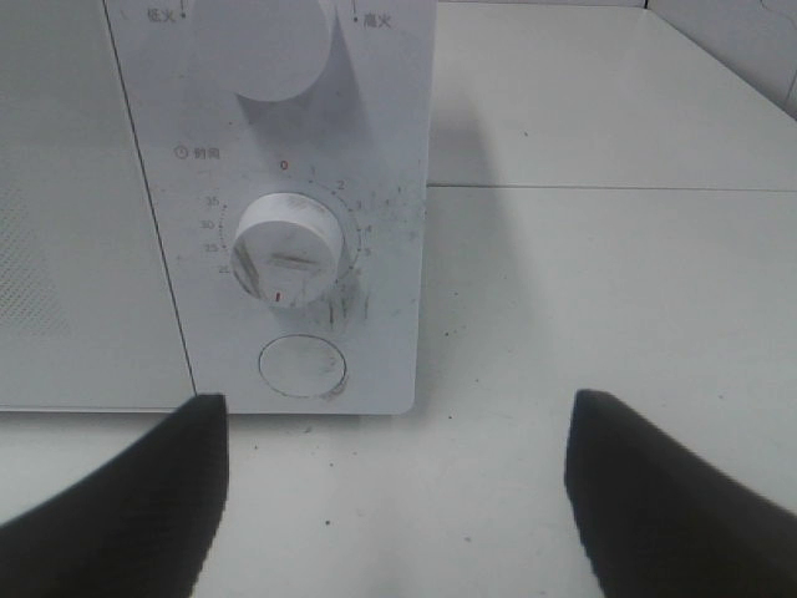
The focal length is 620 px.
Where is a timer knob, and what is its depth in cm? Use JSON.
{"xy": [290, 248], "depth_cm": 20.6}
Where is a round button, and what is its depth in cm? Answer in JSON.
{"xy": [300, 368], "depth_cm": 25.8}
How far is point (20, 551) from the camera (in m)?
0.067
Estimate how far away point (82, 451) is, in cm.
27.3
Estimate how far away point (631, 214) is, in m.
0.467
